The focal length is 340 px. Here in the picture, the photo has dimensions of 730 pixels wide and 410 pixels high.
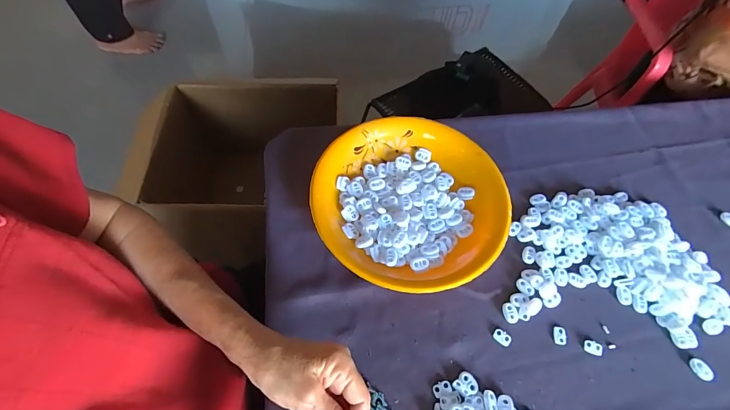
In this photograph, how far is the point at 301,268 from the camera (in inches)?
16.11

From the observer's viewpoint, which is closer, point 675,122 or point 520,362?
point 520,362

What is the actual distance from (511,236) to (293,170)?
12.05 inches

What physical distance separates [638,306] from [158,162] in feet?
4.271

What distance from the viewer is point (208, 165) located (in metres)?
1.164

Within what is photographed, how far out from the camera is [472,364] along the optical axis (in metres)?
0.368

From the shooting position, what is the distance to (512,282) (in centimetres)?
41.6

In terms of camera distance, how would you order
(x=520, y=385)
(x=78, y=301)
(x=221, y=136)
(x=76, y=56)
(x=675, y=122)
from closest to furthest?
(x=78, y=301), (x=520, y=385), (x=675, y=122), (x=221, y=136), (x=76, y=56)

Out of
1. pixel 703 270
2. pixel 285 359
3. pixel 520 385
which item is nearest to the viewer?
pixel 285 359

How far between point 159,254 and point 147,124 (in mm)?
1584

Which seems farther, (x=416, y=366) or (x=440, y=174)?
(x=440, y=174)

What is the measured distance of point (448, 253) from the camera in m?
0.412

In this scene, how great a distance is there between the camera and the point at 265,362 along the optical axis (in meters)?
0.267

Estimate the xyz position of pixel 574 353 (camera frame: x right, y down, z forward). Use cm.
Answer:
(23.5, 16.6, 38.3)

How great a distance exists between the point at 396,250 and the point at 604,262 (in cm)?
26.6

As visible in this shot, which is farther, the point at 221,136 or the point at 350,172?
the point at 221,136

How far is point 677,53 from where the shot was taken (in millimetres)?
695

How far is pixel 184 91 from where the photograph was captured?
0.893 m

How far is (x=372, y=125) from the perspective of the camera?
1.568 ft

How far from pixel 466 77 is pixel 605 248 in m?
0.529

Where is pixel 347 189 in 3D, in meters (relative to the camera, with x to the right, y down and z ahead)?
(-0.023, -0.020, 0.447)

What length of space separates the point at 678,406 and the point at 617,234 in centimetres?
19.1

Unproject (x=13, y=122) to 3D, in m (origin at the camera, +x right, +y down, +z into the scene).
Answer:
(-0.261, -0.061, 0.255)
